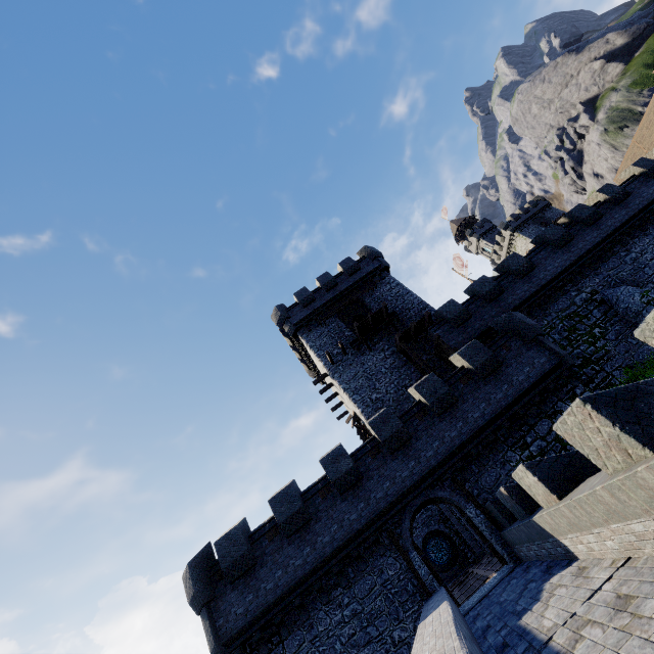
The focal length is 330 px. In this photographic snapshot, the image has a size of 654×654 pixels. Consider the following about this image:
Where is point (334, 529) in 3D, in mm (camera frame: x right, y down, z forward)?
(342, 9053, 14594)

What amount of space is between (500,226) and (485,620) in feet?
228

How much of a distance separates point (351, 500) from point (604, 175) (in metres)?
94.5

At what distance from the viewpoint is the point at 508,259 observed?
2338cm

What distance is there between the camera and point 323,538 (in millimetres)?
14523

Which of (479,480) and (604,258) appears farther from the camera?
(604,258)

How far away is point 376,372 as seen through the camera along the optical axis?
24094 millimetres

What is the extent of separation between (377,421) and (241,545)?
8.32 m

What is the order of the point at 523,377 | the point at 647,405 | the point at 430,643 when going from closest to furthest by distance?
1. the point at 647,405
2. the point at 430,643
3. the point at 523,377

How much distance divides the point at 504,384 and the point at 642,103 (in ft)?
287

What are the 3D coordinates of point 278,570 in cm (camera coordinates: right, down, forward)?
(-212, 1063, 1426)

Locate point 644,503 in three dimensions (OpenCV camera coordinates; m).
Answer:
(4.29, 2.38, 4.42)

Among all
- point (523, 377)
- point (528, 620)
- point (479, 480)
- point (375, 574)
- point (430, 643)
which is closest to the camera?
point (430, 643)

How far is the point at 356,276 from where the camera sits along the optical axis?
29.5 m

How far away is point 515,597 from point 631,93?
9917cm

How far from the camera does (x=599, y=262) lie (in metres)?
22.5

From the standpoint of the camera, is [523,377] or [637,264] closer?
[523,377]

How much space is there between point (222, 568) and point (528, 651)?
42.8 ft

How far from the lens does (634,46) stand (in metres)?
71.5

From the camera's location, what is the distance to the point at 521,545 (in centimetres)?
1116

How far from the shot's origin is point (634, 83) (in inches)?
2648

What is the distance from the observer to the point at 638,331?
3357 millimetres

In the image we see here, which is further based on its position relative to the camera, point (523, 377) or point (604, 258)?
point (604, 258)
